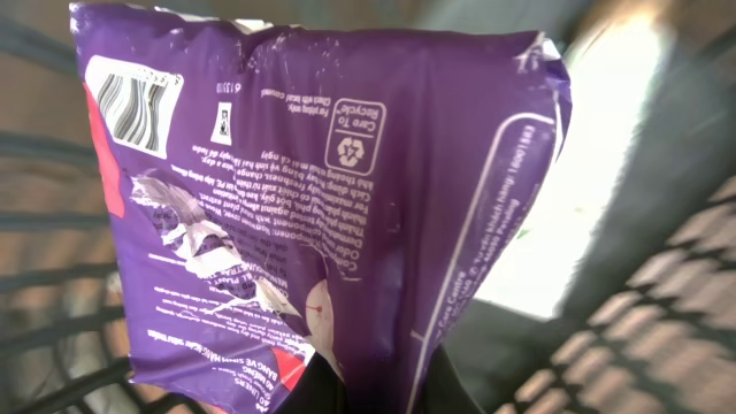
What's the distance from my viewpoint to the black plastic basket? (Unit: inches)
9.6 inches

